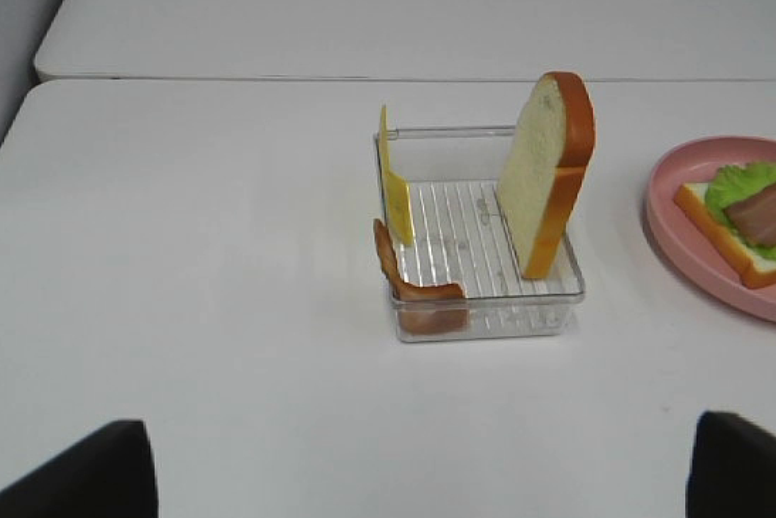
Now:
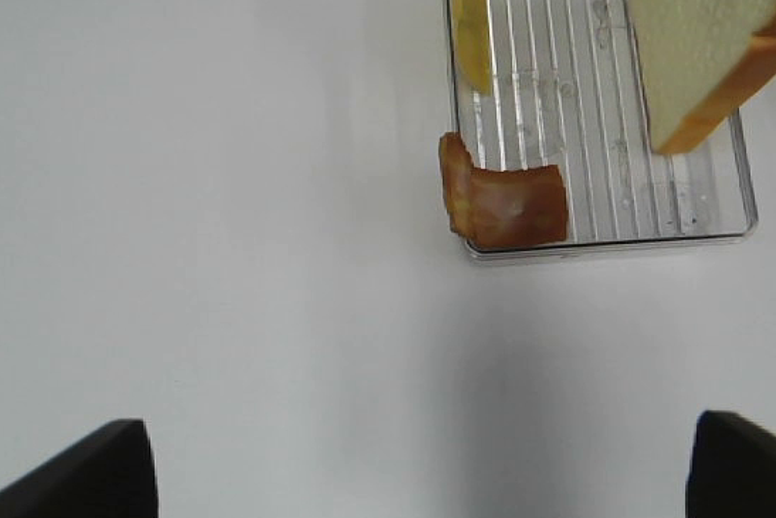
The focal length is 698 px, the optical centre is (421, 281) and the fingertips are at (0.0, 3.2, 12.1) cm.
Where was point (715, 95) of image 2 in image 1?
[547, 217]
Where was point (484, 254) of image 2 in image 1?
[409, 337]
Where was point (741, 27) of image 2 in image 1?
[550, 168]
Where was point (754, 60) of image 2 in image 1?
[560, 184]
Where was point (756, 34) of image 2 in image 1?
[557, 167]
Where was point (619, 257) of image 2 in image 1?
[504, 338]
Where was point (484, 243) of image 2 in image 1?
[409, 329]
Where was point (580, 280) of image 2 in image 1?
[478, 353]
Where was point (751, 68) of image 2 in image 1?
[560, 191]
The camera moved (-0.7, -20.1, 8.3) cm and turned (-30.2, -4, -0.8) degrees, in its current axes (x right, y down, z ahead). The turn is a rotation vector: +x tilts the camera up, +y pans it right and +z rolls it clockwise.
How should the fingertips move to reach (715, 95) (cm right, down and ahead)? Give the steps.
In image 1: (547, 217)
Lens distortion: small
With the camera's turn undone = (547, 217) rotated by (30.2, 4, 0.8) degrees = (638, -219)
Shift in y = -219 - 95 = -314 px
Pixels from centre = -219 - 281 = -500 px
Depth = (focal length × move down - pixels from centre × move ahead) / shift = (698 × (-20.1) - (-500) × 8.3) / (-314) = (-14029.8 - (-4150)) / (-314) = -9879.8 / (-314) = 31.5 cm
Right of the camera = (x - centre x) × depth / focal length = (715 - 421) × 31.5 / 698 = 13.3 cm
Down from the camera = (y - centre y) × depth / focal length = (95 - 281) × 31.5 / 698 = -8.4 cm
Offset = (right, down, depth) - fingertips = (13.3, -8.4, 31.5) - (0.0, 3.2, 12.1) = (13.3, -11.6, 19.4) cm
If I closed now, would that point be between the fingertips? no
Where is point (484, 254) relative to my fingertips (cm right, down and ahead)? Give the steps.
In image 1: (409, 337)
Lens distortion: small
With the camera's turn undone = (409, 337) rotated by (30.2, 4, 0.8) degrees = (462, -54)
Shift in y = -54 - 254 = -308 px
Pixels from centre = -54 - 281 = -335 px
Depth = (focal length × move down - pixels from centre × move ahead) / shift = (698 × (-20.1) - (-335) × 8.3) / (-308) = (-14029.8 - (-2780.5)) / (-308) = -11249.3 / (-308) = 36.5 cm
Right of the camera = (x - centre x) × depth / focal length = (484 - 421) × 36.5 / 698 = 3.3 cm
Down from the camera = (y - centre y) × depth / focal length = (254 - 281) × 36.5 / 698 = -1.4 cm
Offset = (right, down, depth) - fingertips = (3.3, -1.4, 36.5) - (0.0, 3.2, 12.1) = (3.3, -4.6, 24.4) cm
If I closed now, would that point be between the fingertips? no
